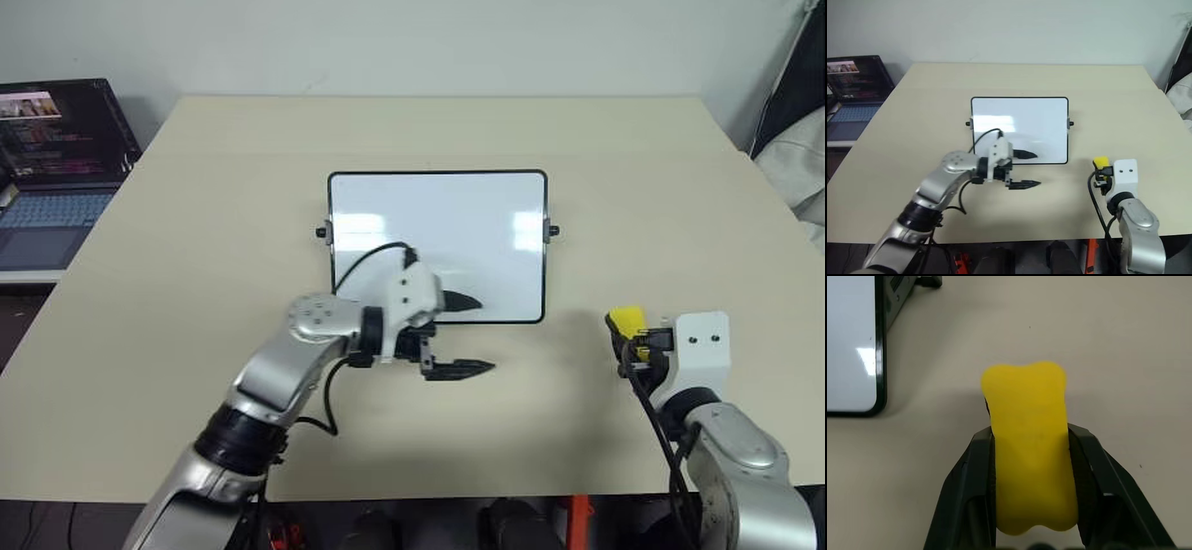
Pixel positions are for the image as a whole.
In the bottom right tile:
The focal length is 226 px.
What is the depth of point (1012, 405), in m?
0.090
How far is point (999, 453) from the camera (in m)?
0.082
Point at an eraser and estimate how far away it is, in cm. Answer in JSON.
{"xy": [1029, 448], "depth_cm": 8.4}
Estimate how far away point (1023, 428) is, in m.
0.087
